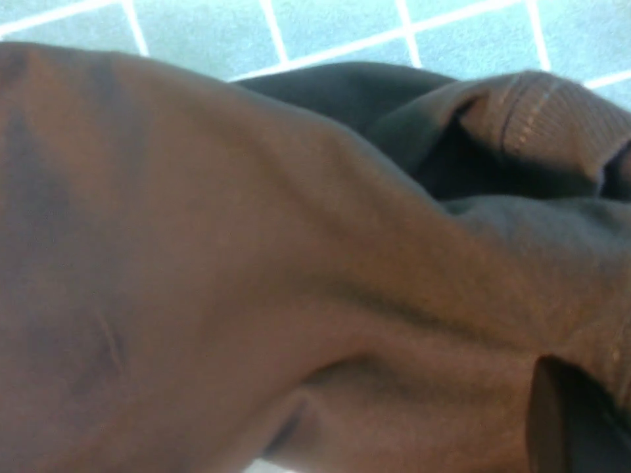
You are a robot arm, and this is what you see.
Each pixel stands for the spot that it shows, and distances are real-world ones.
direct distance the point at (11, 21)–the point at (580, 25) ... 0.199 m
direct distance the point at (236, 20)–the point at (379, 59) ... 0.052 m
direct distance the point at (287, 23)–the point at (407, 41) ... 0.043 m
